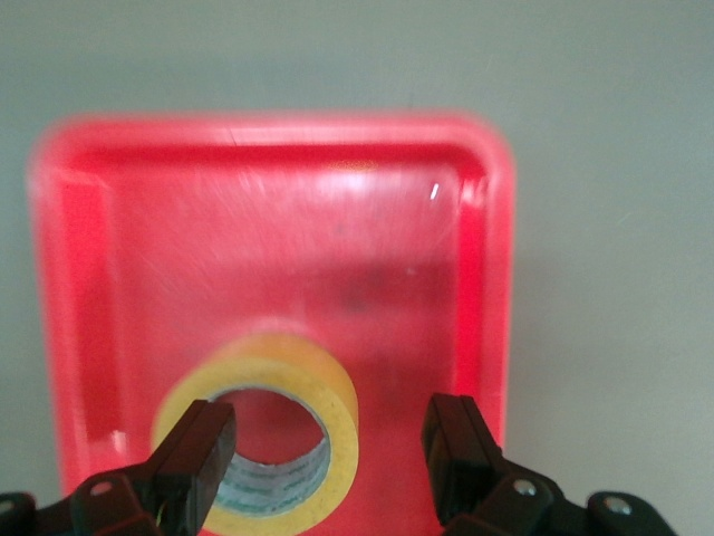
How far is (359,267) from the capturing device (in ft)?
0.876

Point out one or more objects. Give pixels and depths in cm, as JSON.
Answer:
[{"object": "tape", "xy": [267, 429], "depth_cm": 28.2}]

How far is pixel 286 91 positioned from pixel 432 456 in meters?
0.214

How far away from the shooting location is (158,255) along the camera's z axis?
26.8 cm

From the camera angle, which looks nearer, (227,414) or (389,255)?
(227,414)

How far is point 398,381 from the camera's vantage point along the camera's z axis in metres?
0.276

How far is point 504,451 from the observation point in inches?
11.21

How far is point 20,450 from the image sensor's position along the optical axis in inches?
11.32

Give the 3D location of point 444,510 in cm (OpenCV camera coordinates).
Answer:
(2.4, 6.9, 12.3)

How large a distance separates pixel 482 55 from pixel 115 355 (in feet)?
0.961

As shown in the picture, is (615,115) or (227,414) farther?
(615,115)

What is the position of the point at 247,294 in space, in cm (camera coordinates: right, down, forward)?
(-7.1, 1.5, 27.0)

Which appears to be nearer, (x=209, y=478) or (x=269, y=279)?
(x=209, y=478)

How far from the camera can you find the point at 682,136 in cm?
25.8

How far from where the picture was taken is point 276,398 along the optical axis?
0.280 meters

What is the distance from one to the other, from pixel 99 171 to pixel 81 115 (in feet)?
0.131

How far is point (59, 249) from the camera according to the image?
0.245 metres

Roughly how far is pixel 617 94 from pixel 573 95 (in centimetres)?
2.6
